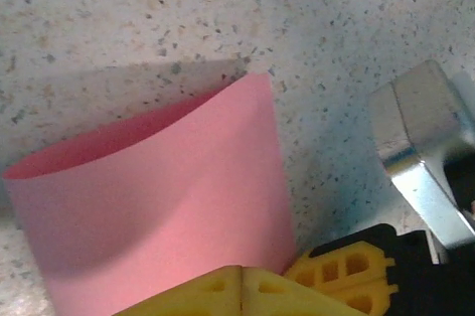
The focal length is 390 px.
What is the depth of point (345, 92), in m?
0.179
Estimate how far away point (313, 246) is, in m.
0.185
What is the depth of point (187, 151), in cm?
13.1
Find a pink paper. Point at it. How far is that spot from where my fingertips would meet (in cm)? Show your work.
Where the fingertips would meet: at (240, 290), depth ≈ 9.3 cm
Pink paper: at (165, 196), depth ≈ 12.8 cm
Ahead = object depth − fingertip depth = 12.8 − 9.3 = 3.5 cm
Right of the fingertips ≈ -2.4 cm
Down from the fingertips ≈ -1.8 cm
Distance = √(ahead² + right² + down²) = √(3.5² + (-2.4)² + (-1.8)²) = 4.6 cm
